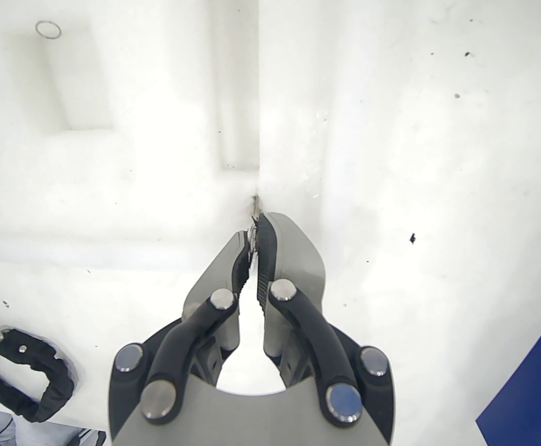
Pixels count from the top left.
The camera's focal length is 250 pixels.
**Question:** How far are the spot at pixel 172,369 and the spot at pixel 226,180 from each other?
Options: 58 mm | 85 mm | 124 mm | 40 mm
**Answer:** 124 mm

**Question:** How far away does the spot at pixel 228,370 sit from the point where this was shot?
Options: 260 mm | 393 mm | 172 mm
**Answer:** 260 mm

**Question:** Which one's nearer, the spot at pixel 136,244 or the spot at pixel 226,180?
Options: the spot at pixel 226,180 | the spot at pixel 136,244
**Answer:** the spot at pixel 226,180

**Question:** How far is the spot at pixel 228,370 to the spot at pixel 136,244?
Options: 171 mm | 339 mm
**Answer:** 171 mm

